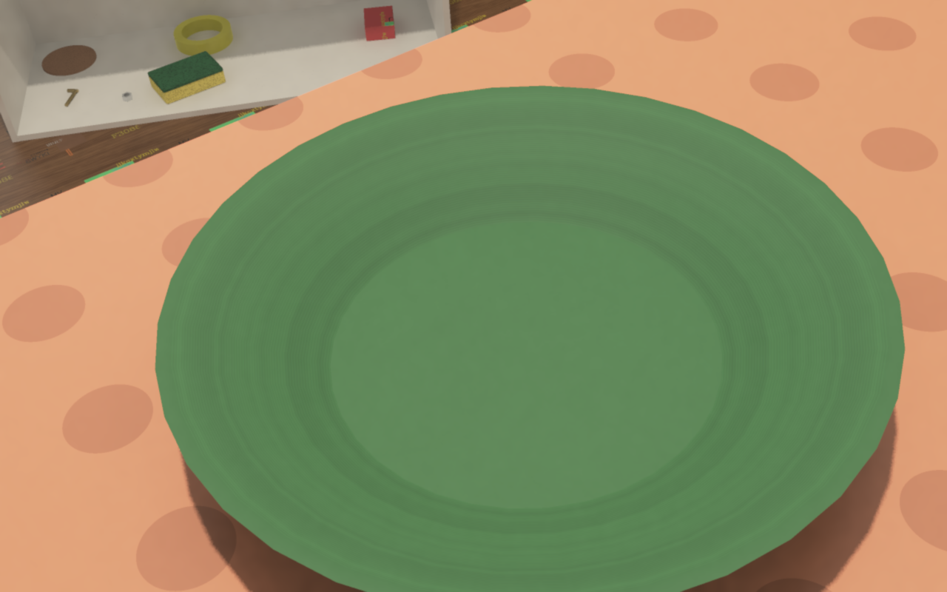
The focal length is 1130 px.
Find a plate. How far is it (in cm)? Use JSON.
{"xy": [530, 346], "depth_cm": 24.7}
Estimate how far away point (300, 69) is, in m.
2.023
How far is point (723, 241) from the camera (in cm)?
25.9
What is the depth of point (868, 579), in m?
0.206
